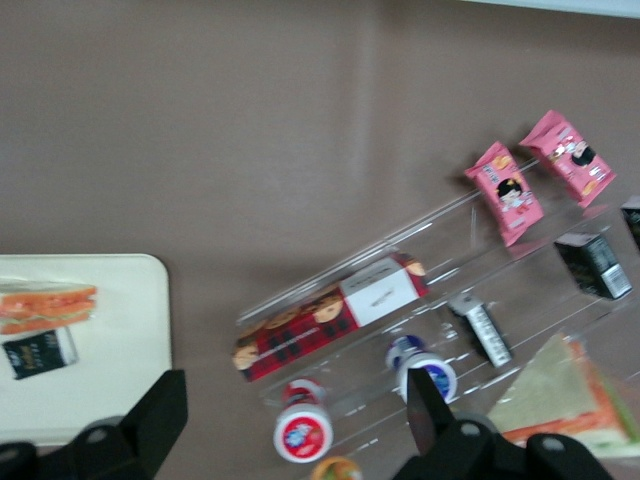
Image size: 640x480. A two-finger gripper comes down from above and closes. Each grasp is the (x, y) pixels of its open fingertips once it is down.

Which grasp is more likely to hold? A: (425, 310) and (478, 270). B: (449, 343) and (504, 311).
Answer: B

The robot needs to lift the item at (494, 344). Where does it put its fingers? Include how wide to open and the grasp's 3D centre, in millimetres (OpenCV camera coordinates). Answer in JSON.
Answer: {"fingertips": [[458, 339], [494, 316]], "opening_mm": 49, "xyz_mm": [175, 101, 440]}

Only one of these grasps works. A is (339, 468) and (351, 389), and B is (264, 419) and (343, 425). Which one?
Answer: B

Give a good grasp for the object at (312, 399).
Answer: [[267, 422], [340, 422]]

